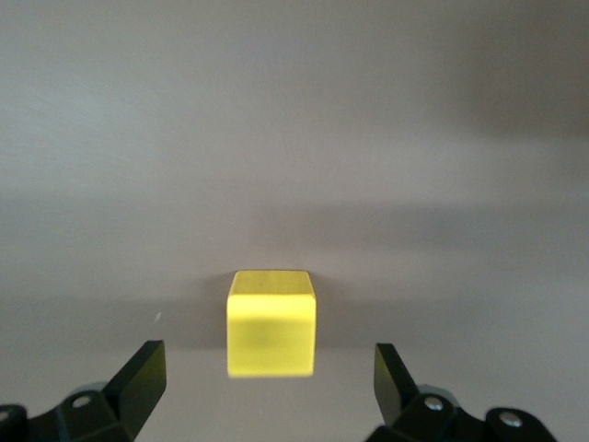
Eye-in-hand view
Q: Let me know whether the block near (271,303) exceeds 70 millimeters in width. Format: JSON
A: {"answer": false}
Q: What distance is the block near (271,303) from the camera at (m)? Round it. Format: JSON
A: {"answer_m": 0.20}
